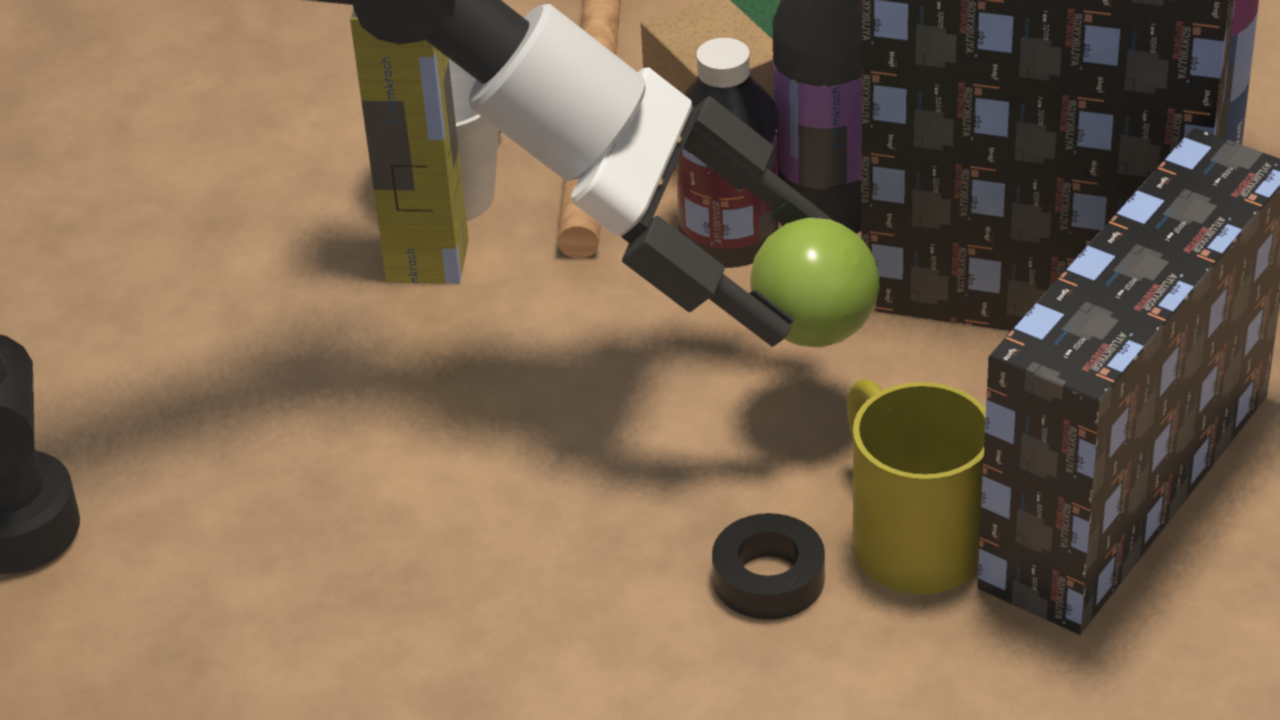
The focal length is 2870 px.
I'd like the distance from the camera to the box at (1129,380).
1.39 metres

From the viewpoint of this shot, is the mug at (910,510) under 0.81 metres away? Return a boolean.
false

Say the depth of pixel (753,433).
1.60 metres

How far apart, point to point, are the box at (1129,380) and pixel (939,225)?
0.25 metres

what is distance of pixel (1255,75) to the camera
1.82 metres

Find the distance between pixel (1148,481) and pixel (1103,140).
0.19 metres

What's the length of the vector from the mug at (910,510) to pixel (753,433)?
0.16 metres

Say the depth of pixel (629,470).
1.58 metres

